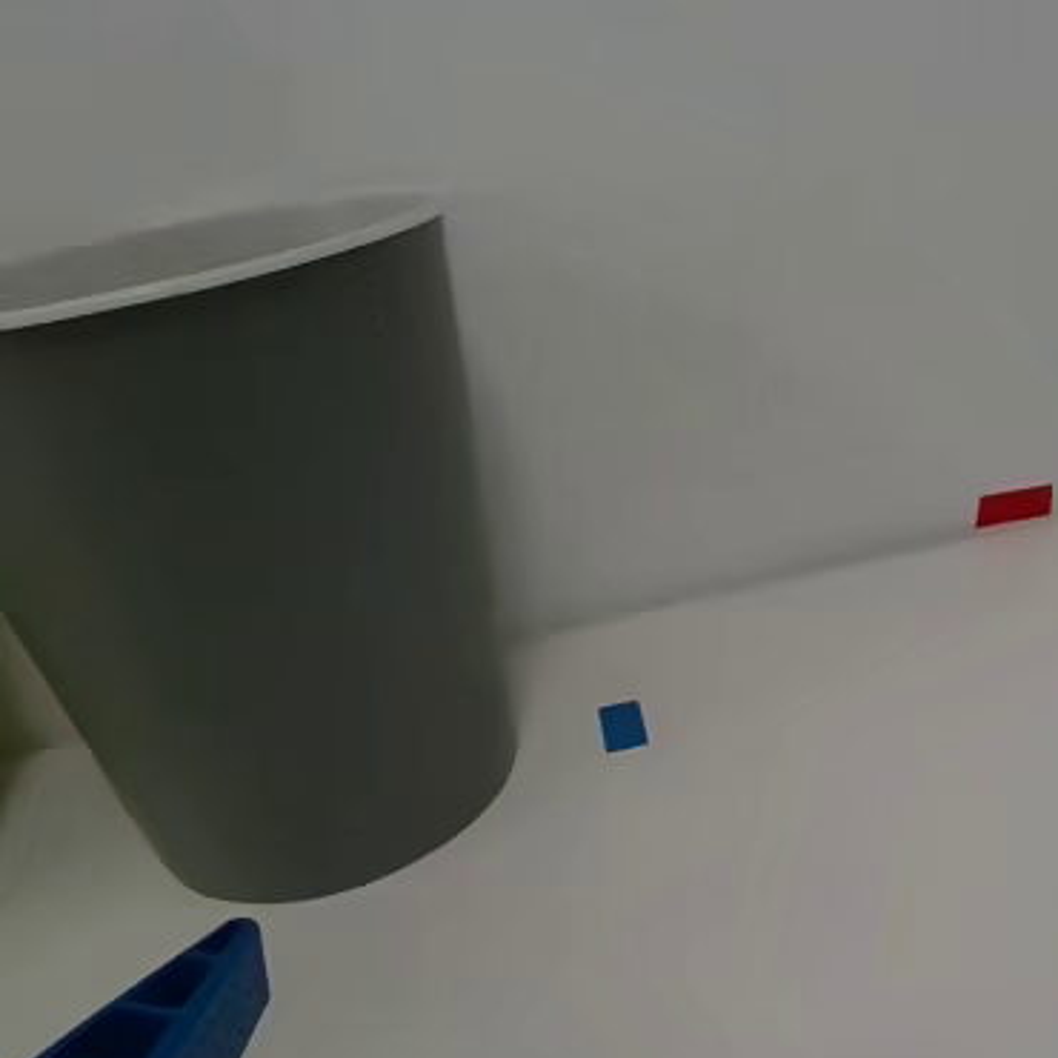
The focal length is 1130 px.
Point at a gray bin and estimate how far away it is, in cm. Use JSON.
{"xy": [273, 556], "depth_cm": 35.6}
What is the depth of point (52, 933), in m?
0.426
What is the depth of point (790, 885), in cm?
39.6
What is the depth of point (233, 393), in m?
0.325
